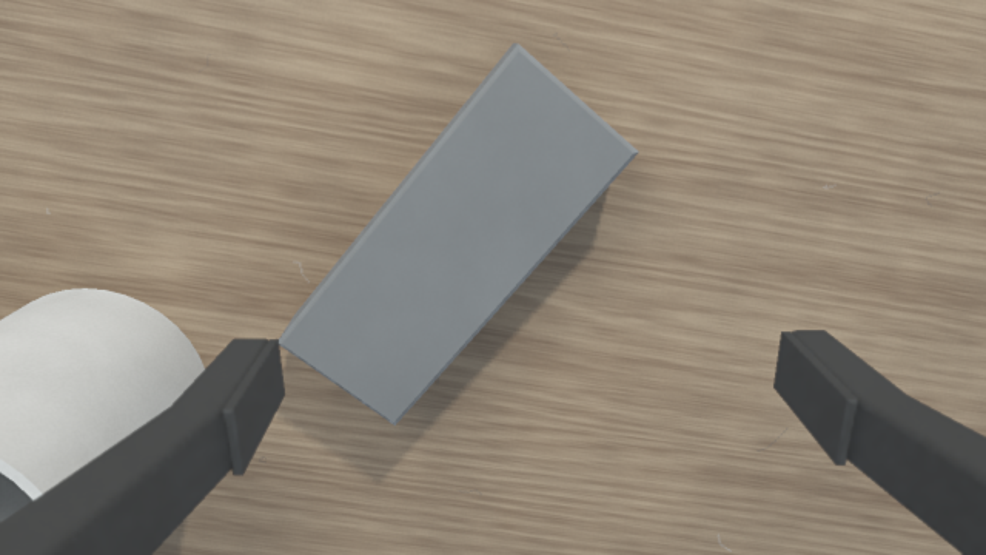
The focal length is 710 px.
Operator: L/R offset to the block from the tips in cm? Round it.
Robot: left by 2
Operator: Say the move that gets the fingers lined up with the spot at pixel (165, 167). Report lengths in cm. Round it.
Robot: left by 11; up by 3
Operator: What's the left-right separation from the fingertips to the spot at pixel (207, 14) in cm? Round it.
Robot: left by 10
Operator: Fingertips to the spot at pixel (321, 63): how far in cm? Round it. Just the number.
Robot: 13
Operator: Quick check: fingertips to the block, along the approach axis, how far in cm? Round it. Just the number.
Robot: 7
